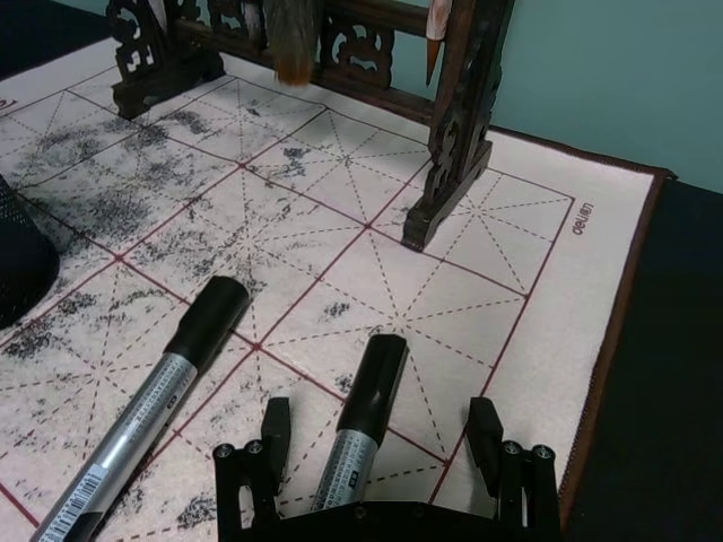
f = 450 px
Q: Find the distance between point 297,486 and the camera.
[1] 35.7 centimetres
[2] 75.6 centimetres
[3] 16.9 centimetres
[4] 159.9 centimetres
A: [3]
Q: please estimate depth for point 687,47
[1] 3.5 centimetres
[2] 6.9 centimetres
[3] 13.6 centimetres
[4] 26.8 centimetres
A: [4]
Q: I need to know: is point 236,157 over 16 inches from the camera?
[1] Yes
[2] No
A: [2]
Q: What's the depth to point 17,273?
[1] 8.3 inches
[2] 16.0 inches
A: [1]
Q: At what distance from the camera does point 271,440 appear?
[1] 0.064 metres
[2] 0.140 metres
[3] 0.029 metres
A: [2]
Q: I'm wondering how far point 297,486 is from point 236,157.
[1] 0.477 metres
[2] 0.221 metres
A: [2]
